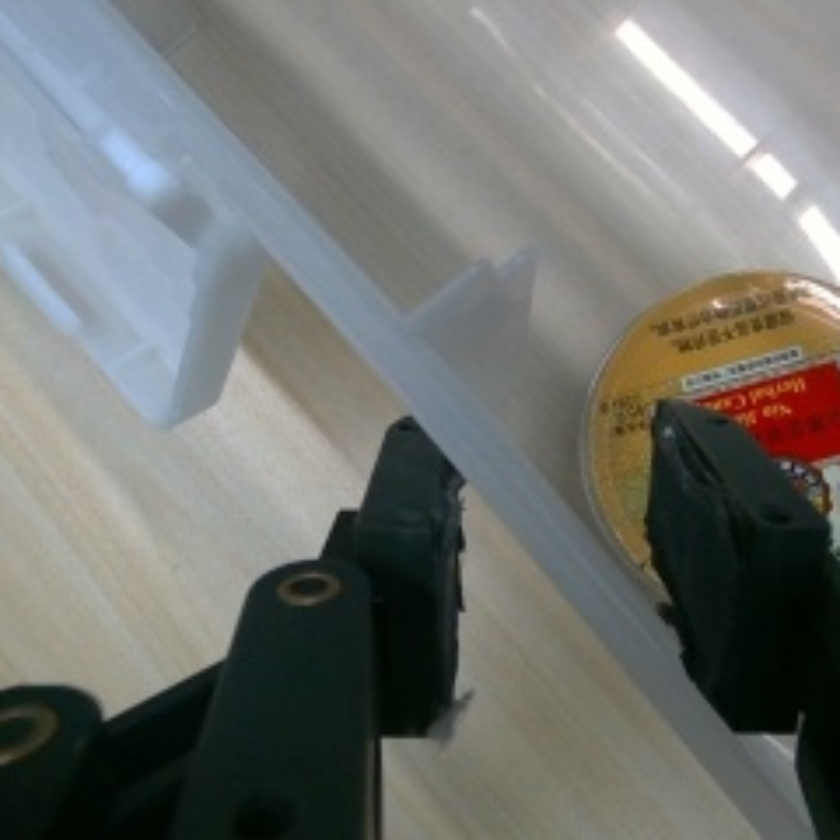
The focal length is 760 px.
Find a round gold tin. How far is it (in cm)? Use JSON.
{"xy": [764, 348], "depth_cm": 14.9}
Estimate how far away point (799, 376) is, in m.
0.148
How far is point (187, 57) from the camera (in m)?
0.189
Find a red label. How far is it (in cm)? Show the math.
Pixel: (792, 407)
Opposite edges: (769, 381), (788, 455)
Size in the image = sqrt((788 - 769)^2 + (455 - 381)^2) = 76 px
Real size: about 1.5 cm
Distance = focal length * real size / size in the image = 760 * 1.5 / 76 = 15.0 cm
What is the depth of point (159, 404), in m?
0.126
